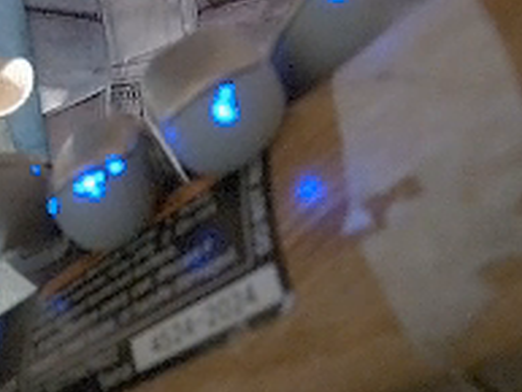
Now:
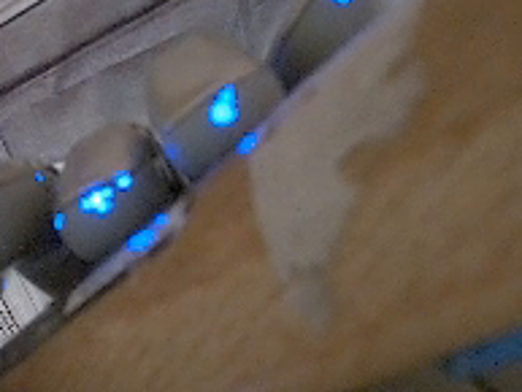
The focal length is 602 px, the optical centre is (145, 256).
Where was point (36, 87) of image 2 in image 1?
[247, 8]
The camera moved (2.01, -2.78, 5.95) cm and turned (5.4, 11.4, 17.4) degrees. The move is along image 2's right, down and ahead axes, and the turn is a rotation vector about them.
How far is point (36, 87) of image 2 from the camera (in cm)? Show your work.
Same point in image 1: (247, 8)
Lens distortion: small, but non-square pixels can throw off triangulation
Depth by eye ≈ 58.3 cm
